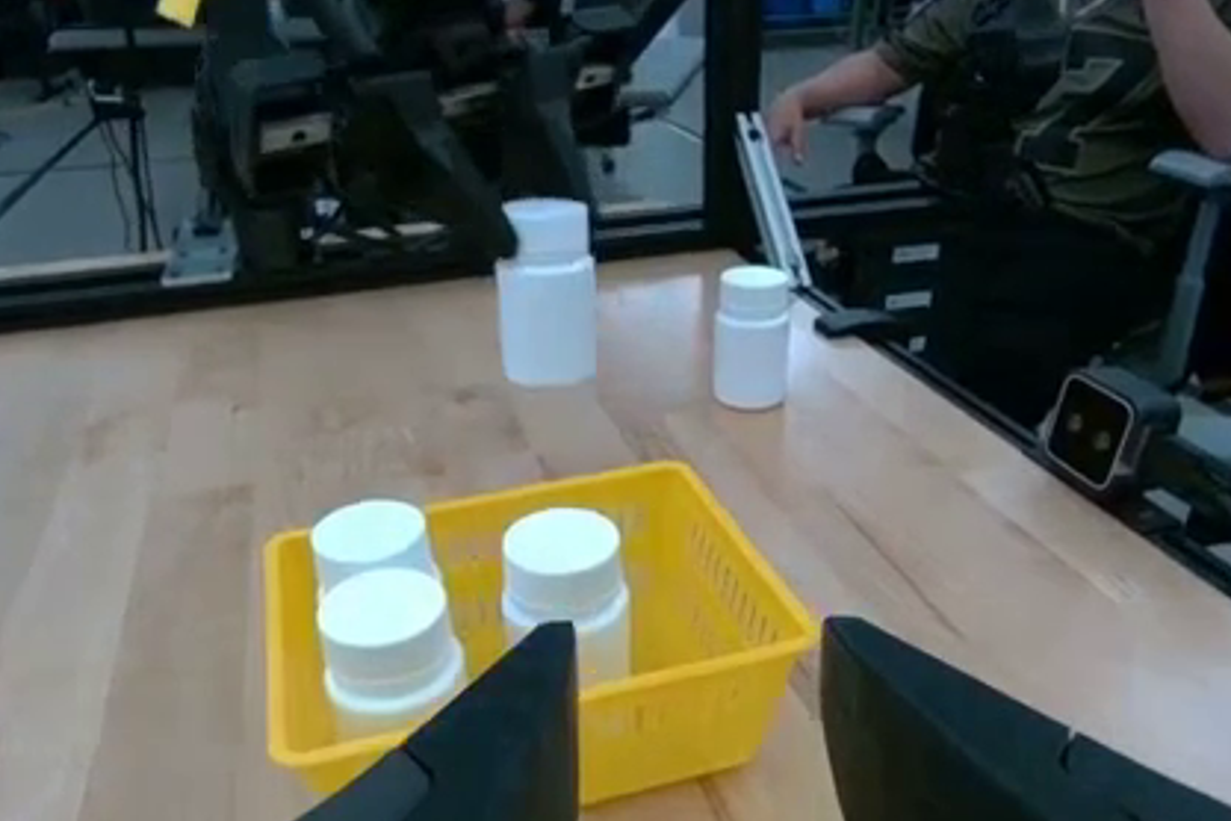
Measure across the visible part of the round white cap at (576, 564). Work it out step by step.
Real span ≈ 3.3 cm
Opposite edges: (506, 564), (621, 564)
Span in pixels = 621 − 506 = 115 px
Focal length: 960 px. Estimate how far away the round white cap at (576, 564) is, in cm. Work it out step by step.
Depth = focal length × real span ÷ span in pixels = 960 × 3.3 ÷ 115 = 27.5 cm
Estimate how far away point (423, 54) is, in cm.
38.3
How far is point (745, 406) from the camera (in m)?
0.520
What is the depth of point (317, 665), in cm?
28.5
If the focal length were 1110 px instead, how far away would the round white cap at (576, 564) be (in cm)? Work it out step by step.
Depth = focal length × real span ÷ span in pixels = 1110 × 3.3 ÷ 115 = 31.9 cm
